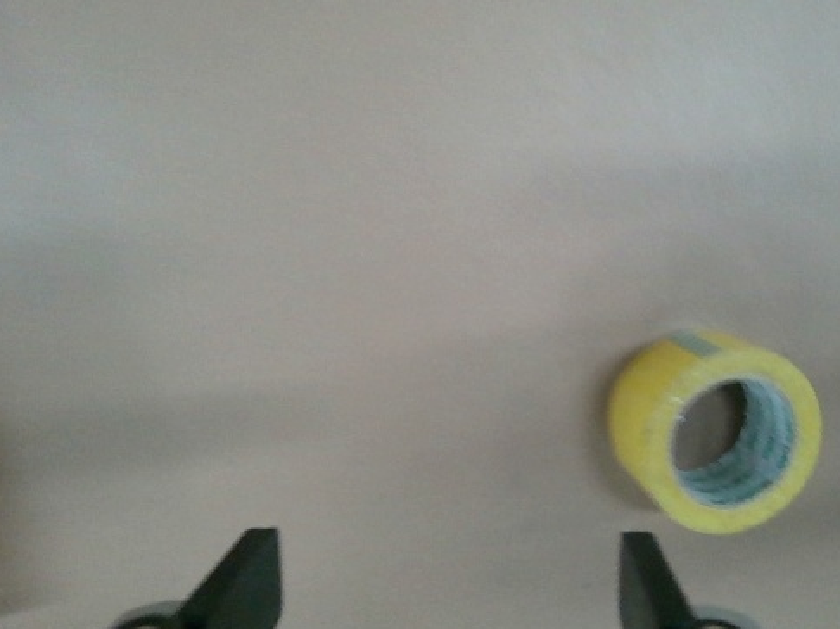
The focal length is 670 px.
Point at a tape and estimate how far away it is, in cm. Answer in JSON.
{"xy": [730, 495], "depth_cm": 38.7}
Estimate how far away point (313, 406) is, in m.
0.363
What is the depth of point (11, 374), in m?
0.330
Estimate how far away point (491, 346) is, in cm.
37.7
